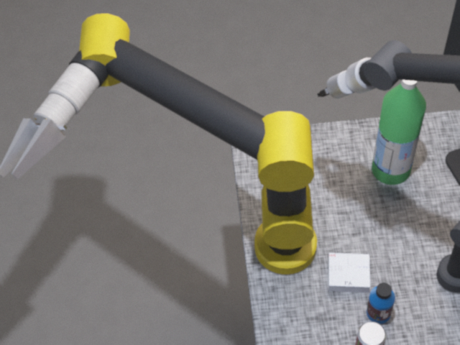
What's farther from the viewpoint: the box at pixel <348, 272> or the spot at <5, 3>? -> Of the box at pixel <348, 272> and the spot at <5, 3>, the one farther from the camera is the spot at <5, 3>.
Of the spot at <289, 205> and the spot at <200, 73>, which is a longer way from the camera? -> Seen from the camera, of the spot at <289, 205> and the spot at <200, 73> the further one is the spot at <200, 73>.
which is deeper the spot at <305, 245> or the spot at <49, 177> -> Of the two, the spot at <305, 245> and the spot at <49, 177>, the farther is the spot at <49, 177>.
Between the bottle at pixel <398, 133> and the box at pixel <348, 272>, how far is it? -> The box at pixel <348, 272> and the bottle at pixel <398, 133> sit about 30 centimeters from each other.
